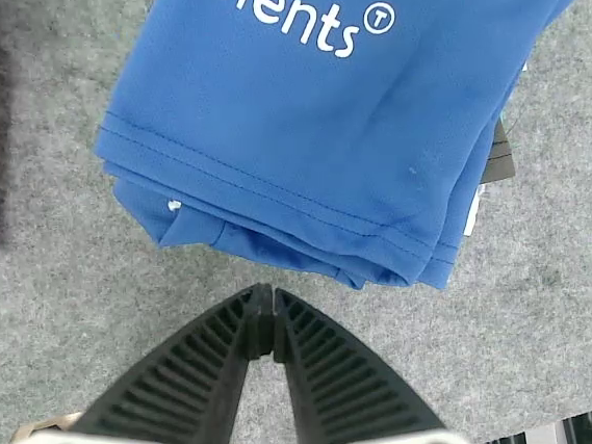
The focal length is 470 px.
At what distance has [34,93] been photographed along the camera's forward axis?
24.3 centimetres

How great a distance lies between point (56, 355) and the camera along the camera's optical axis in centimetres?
26.0

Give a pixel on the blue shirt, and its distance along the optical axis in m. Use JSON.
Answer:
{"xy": [335, 129], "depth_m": 0.193}

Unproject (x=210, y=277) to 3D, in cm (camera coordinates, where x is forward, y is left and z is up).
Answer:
(26.9, 4.9, -3.2)

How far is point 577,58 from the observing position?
0.287 m

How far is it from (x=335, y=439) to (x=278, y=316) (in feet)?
0.149

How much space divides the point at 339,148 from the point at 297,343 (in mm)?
105

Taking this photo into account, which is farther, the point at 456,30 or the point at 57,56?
the point at 57,56

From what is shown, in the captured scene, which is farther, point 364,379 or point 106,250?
point 106,250

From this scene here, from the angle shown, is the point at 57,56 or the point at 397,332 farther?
the point at 397,332

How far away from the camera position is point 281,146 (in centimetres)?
19.2

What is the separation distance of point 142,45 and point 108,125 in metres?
0.033

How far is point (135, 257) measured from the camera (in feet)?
0.856

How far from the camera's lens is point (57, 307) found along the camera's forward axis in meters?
0.257

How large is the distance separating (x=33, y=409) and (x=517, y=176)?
0.314 metres

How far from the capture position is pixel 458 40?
18.8cm

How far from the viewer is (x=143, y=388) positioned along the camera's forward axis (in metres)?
0.090

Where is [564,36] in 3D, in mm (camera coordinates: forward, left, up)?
(283, -163, 113)
